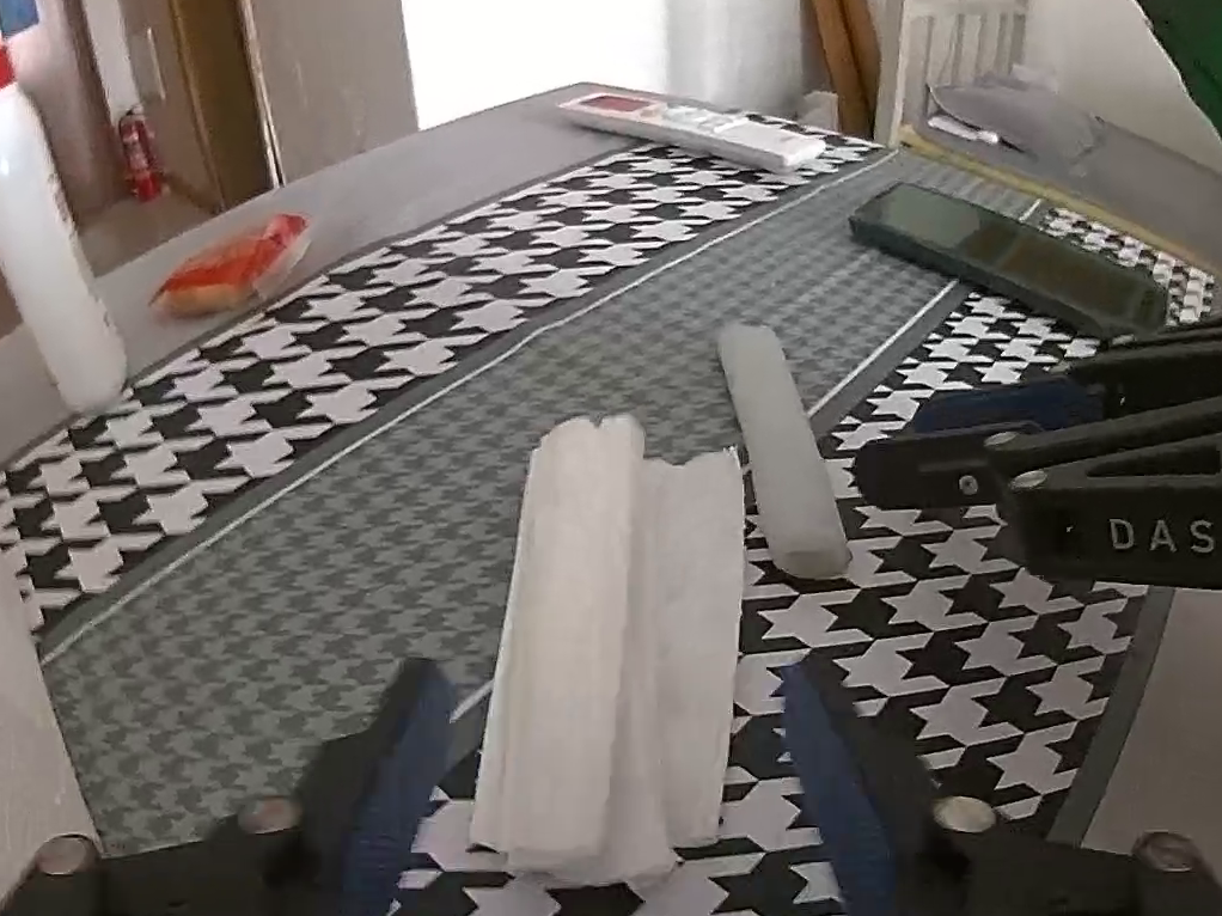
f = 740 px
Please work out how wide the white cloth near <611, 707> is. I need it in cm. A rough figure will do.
5 centimeters
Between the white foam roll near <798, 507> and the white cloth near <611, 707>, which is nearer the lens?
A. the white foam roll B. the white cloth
B
